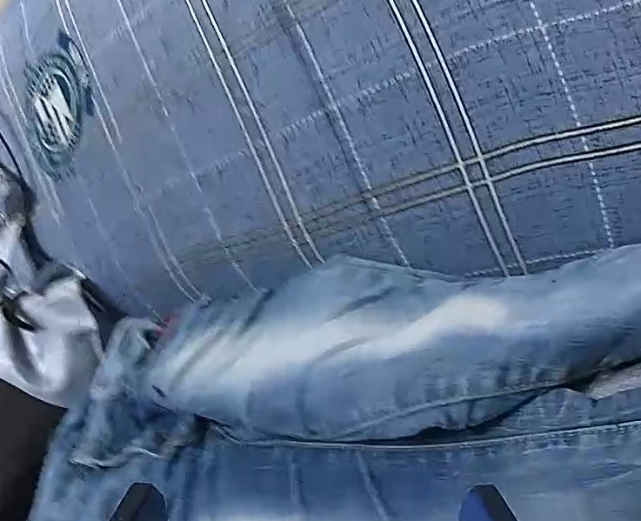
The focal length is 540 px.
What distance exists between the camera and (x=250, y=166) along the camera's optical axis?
1.431 ft

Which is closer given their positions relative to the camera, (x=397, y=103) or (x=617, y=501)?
(x=617, y=501)

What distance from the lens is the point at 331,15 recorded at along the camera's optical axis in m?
0.352

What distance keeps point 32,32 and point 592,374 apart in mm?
616

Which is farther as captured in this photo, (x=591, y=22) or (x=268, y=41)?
(x=268, y=41)

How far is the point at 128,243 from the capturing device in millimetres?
545

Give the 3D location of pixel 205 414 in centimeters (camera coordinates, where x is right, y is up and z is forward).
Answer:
(-8.2, -10.8, 36.4)

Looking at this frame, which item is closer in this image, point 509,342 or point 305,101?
point 509,342

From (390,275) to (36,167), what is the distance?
44.3 cm

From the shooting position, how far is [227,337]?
0.412 metres

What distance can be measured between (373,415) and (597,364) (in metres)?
0.127

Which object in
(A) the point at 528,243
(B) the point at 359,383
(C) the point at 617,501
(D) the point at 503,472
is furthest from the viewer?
(A) the point at 528,243

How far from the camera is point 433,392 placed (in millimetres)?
265

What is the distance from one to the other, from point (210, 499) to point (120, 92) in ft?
1.218

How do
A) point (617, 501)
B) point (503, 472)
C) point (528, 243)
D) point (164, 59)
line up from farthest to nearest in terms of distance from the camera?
point (164, 59), point (528, 243), point (503, 472), point (617, 501)

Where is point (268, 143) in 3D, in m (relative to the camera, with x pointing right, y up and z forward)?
(-0.041, 0.094, 0.420)

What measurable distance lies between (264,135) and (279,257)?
10.7 centimetres

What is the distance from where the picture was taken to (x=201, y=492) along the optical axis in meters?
0.349

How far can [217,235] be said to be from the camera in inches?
19.03

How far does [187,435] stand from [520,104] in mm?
336

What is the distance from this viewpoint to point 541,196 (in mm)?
336

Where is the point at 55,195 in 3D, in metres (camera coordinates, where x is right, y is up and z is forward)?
(-0.308, 0.086, 0.574)

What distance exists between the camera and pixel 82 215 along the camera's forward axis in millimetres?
564
